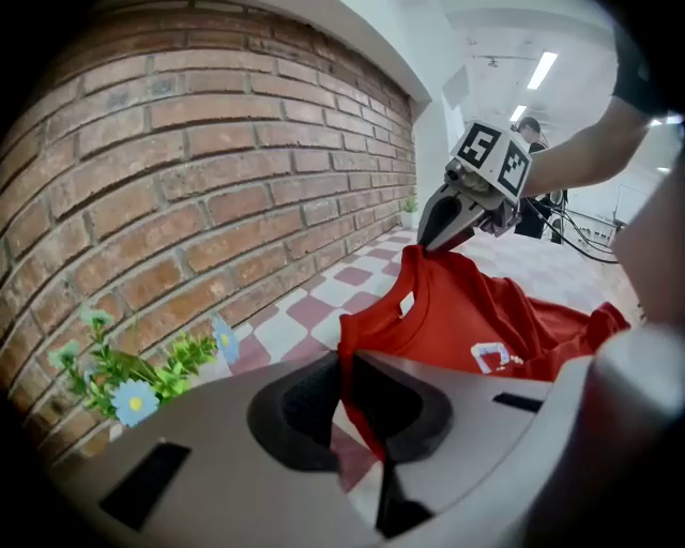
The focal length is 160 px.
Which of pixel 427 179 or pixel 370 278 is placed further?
pixel 427 179

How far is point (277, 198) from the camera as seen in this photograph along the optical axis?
0.29 meters

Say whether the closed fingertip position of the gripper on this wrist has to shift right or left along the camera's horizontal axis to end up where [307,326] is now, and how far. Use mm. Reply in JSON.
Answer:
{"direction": "left", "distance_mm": 68}

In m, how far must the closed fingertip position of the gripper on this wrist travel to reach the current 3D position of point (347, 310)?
0.17

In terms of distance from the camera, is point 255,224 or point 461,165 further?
point 255,224

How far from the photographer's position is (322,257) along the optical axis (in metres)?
0.41

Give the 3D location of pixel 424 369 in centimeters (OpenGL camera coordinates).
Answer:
(4.2, -5.1, -7.2)

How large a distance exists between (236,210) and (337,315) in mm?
253

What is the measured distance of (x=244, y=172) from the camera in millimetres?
227

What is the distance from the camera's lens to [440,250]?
213 millimetres

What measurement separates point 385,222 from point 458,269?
0.47 metres

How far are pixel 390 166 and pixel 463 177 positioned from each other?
52.0 centimetres

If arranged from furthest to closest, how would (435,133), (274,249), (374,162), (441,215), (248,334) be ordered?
(435,133) → (374,162) → (274,249) → (248,334) → (441,215)

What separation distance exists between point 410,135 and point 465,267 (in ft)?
2.95

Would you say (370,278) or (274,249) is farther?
(370,278)

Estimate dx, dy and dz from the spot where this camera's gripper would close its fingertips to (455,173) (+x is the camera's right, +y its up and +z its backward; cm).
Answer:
(14.5, 18.9, -6.4)

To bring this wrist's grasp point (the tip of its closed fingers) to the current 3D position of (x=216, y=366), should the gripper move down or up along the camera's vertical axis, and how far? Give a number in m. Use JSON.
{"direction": "down", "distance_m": 0.097}

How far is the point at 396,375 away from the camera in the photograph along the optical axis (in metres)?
0.07

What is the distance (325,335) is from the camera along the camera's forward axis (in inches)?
9.45

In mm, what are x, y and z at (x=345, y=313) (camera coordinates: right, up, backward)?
(3, -71, -279)

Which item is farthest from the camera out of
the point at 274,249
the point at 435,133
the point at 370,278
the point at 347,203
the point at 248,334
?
the point at 435,133

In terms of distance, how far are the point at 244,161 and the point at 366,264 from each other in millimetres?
353

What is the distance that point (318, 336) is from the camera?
240 mm

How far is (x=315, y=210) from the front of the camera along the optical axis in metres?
0.36

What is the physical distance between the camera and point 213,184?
0.642 feet

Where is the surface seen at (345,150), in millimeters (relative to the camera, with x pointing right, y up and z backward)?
(5, 340, -386)

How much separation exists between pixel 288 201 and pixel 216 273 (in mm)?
193
